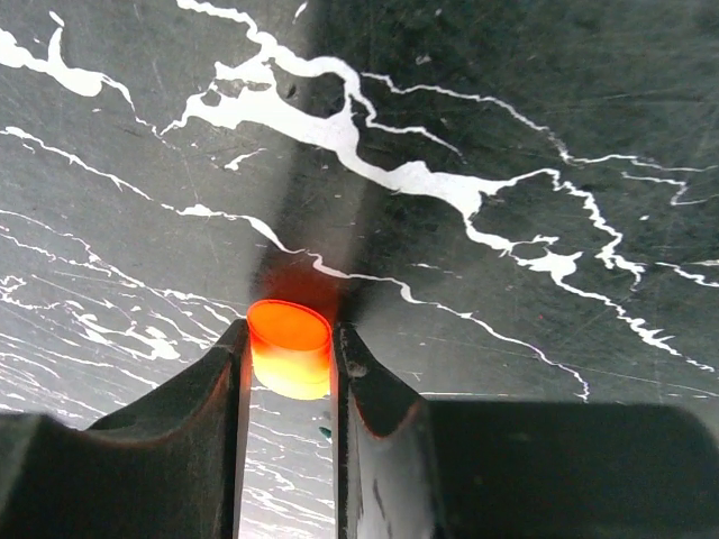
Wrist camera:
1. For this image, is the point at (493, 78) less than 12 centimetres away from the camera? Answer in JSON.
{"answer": true}
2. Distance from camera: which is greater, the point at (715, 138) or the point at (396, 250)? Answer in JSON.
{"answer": "point at (396, 250)"}
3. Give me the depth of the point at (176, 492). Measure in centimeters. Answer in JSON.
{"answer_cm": 6.0}
